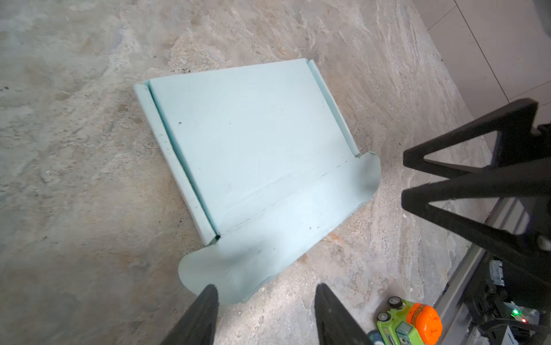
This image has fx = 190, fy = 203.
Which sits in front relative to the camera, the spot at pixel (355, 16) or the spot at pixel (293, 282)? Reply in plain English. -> That's the spot at pixel (293, 282).
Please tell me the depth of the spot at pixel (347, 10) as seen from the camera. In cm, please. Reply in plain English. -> 32.6 centimetres or so.
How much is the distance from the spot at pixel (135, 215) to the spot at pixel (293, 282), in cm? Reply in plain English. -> 13.6 centimetres or so.
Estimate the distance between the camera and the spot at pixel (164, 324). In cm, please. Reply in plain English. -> The depth is 12.7 centimetres.
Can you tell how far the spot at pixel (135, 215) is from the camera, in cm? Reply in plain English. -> It's about 13.5 centimetres away.
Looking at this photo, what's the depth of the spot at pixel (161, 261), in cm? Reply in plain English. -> It's about 13.5 centimetres away.
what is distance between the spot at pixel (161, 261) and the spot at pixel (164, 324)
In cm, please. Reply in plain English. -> 3.7 centimetres or so.
